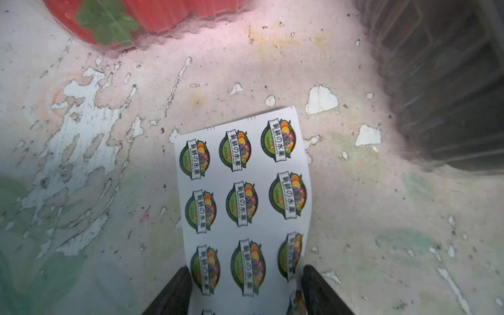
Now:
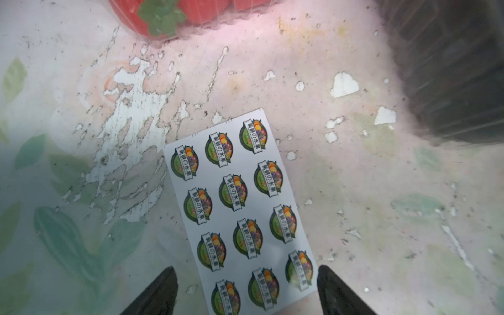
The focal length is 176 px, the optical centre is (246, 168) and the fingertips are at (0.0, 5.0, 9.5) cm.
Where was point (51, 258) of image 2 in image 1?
out of view
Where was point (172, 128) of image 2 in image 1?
[123, 146]
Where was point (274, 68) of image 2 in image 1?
[242, 81]
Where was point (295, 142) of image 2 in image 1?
[263, 164]
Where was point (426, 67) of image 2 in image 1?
[414, 81]
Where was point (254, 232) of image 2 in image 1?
[212, 264]
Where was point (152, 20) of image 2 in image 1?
[97, 27]
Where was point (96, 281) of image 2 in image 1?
out of view
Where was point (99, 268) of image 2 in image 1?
[26, 311]
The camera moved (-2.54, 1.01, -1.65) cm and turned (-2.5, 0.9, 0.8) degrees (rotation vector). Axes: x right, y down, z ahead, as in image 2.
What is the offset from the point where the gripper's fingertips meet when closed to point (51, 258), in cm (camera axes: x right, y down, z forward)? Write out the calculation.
In image 1: out of view, so can't triangulate
Depth by eye ~ 11.1 cm
Right of the camera ~ -12.3 cm
Down from the camera ~ 5.3 cm
Offset = (right, down, depth) - fingertips = (-12.3, 5.3, 11.1) - (0.0, 5.0, 9.5) = (-12.3, 0.3, 1.6) cm
Between the fingers? no
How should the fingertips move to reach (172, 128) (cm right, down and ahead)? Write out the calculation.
In image 1: (123, 146)
Lens distortion: small
With the camera's turn undone = (123, 146) rotated by (2.5, -0.9, -0.8) degrees = (118, 140)
Parallax in x = 118 - 172 = -54 px
Pixels from centre = 118 - 246 = -128 px
Depth = (focal length * move right - pixels from centre * move ahead) / parallax = (176 * (-2.54) - (-128) * (-1.65)) / (-54) = (-447.04 - 211.2) / (-54) = -658.24 / (-54) = 12.2 cm
Right of the camera ~ -5.1 cm
Down from the camera ~ -2.6 cm
Offset = (right, down, depth) - fingertips = (-5.1, -2.6, 12.2) - (0.0, 5.0, 9.5) = (-5.1, -7.6, 2.7) cm
Between the fingers? no
